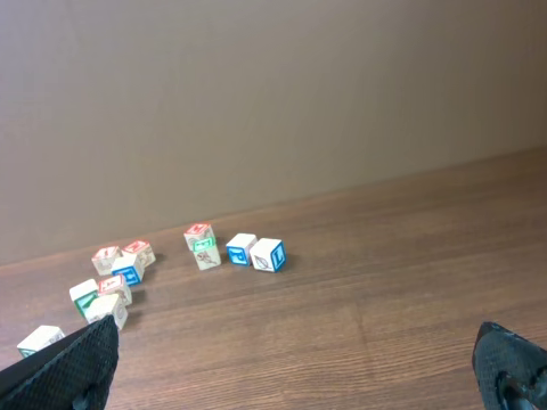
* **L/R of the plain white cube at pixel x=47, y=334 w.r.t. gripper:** Left
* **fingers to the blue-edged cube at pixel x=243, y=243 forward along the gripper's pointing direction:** 34.5 cm
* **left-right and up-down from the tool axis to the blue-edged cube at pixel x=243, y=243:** 7.1 cm left / 17.5 cm down
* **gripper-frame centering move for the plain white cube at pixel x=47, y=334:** 26.4 cm left / 21.4 cm down
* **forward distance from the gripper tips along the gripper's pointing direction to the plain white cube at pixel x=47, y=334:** 22.0 cm
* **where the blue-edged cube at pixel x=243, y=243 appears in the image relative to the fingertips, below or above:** Above
